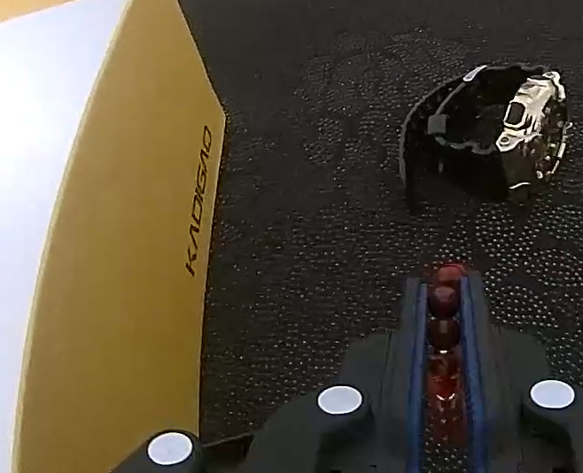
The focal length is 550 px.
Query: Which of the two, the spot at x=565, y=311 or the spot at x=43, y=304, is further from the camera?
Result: the spot at x=565, y=311
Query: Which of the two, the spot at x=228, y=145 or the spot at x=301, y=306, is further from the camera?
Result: the spot at x=228, y=145
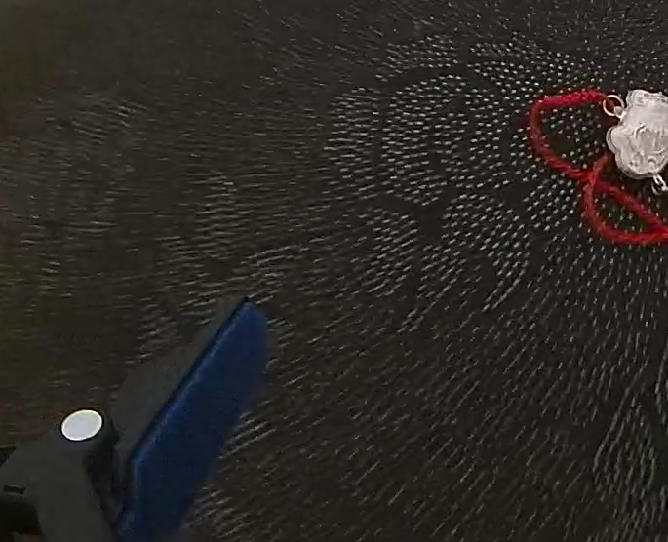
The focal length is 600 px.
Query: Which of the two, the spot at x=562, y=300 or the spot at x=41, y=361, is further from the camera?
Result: the spot at x=41, y=361
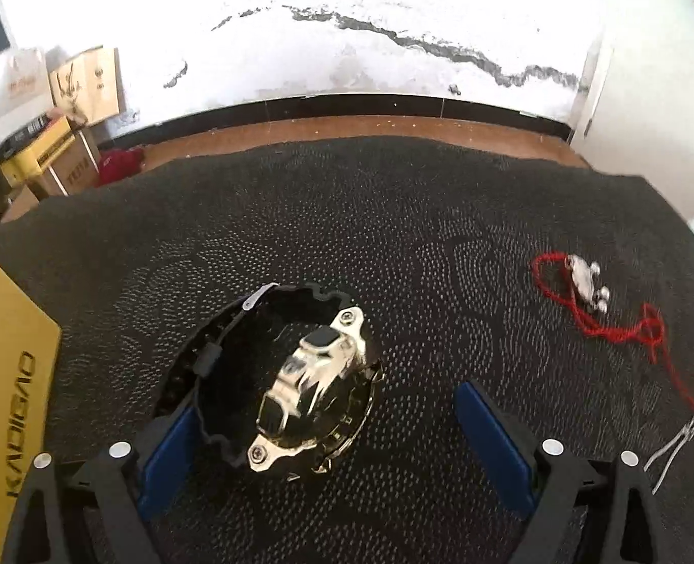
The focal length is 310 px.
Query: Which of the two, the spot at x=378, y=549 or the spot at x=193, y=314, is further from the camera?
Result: the spot at x=193, y=314
